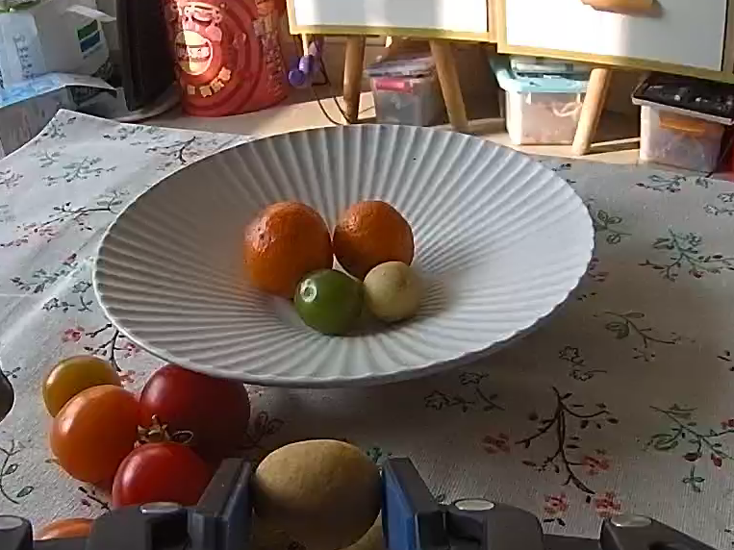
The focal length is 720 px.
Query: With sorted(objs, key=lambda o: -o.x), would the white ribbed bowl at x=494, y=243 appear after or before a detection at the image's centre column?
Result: Before
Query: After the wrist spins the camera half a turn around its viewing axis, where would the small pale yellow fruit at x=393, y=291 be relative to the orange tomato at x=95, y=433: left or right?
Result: Left
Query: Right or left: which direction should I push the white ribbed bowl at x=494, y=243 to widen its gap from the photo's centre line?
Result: Right
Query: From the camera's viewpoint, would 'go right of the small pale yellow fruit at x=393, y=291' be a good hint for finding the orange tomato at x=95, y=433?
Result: No
